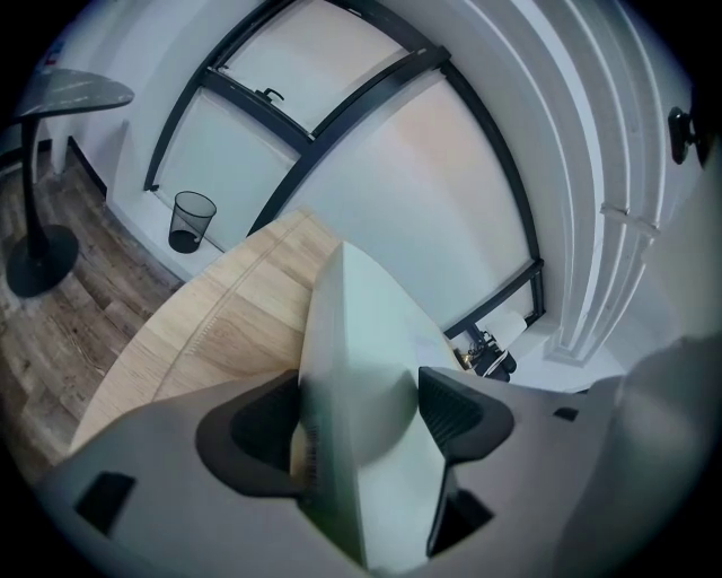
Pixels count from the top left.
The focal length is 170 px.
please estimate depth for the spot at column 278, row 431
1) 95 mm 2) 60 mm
2

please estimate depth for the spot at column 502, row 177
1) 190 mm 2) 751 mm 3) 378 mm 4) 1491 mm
2

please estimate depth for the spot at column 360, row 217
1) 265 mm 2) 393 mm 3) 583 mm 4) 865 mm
4

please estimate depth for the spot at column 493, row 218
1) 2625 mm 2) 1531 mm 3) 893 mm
3

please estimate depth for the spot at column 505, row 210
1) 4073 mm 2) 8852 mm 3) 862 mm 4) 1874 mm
3

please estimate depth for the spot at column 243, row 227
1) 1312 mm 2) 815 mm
2

